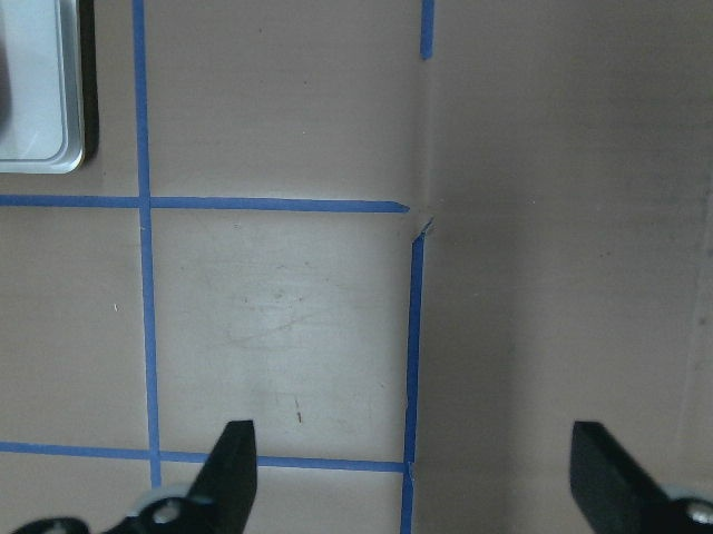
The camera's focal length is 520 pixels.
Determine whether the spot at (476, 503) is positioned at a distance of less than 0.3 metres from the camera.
no
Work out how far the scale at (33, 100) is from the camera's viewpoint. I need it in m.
0.421 metres
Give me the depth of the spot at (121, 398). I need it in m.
0.484 metres
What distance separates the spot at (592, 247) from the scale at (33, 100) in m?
0.477 metres
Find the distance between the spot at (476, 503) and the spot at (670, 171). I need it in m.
0.340 metres
